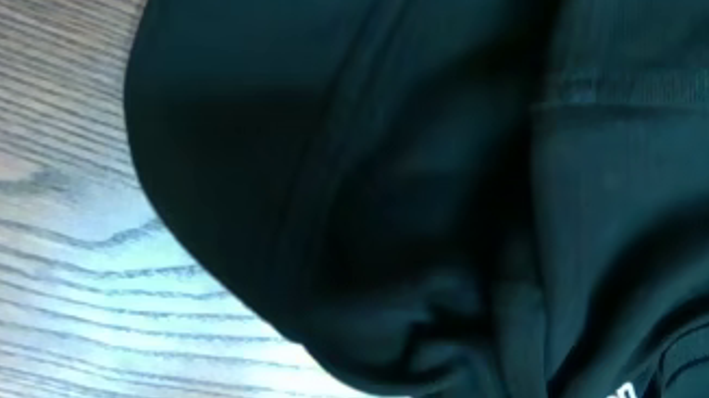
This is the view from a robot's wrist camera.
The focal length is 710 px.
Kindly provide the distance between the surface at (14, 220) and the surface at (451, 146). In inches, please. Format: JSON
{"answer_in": 5}
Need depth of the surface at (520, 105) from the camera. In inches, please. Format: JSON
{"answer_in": 8}
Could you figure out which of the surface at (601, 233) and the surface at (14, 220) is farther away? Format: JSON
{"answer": "surface at (14, 220)"}
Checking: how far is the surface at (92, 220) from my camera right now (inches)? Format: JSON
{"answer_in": 9}
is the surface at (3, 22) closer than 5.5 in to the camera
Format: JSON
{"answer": false}
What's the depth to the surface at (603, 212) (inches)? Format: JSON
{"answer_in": 7}
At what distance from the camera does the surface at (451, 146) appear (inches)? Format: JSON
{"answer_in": 8}
